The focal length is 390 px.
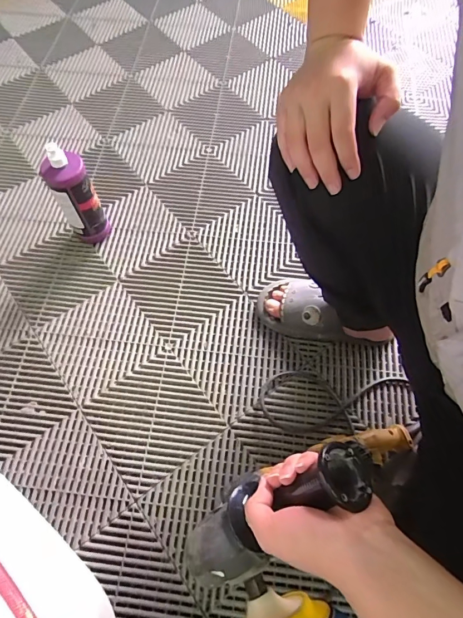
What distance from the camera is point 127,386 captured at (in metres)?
0.768

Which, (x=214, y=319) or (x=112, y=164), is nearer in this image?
(x=214, y=319)

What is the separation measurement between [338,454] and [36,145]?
1152 millimetres

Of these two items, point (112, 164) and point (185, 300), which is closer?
point (185, 300)

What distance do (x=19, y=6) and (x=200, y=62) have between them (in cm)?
79.0

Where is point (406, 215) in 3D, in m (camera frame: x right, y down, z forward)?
(0.207, -0.110, 0.458)

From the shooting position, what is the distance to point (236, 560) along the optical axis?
37.5cm

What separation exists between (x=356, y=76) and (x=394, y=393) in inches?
22.99

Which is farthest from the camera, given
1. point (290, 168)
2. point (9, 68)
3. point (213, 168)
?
point (9, 68)

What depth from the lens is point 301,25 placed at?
1.247 metres

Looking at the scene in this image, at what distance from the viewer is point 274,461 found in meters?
0.707

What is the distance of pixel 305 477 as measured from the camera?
0.337 metres

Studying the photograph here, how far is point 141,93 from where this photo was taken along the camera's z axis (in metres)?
1.180

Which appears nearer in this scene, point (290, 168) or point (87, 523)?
point (290, 168)

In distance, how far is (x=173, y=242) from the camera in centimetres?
92.8

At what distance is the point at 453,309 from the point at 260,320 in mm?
604

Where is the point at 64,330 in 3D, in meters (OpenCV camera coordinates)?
(-0.355, 0.047, 0.824)

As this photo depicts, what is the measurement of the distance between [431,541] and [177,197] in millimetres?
861

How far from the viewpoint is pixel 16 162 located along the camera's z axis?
1.065m

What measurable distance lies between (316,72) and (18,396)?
746 millimetres

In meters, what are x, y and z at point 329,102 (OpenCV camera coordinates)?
(0.094, -0.197, 0.369)

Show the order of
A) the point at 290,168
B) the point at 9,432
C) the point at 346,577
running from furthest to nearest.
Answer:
the point at 9,432, the point at 290,168, the point at 346,577

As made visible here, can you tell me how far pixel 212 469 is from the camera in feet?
2.307
